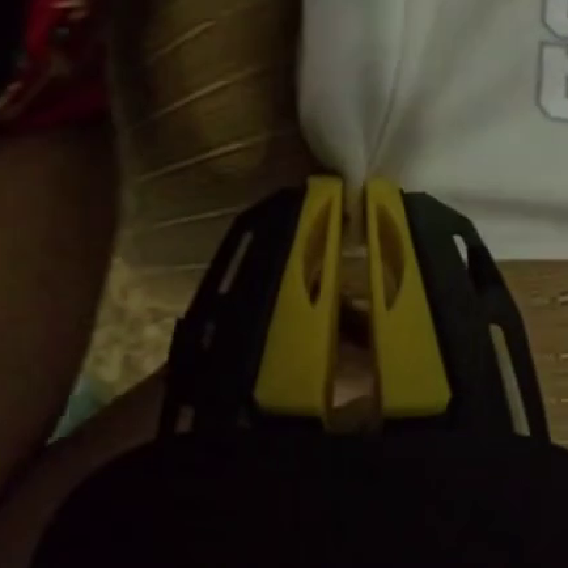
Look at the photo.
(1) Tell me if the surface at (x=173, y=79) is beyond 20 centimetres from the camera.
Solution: Yes
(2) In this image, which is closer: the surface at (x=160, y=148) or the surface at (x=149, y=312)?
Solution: The surface at (x=160, y=148)
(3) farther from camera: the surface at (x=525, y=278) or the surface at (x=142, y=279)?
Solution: The surface at (x=142, y=279)
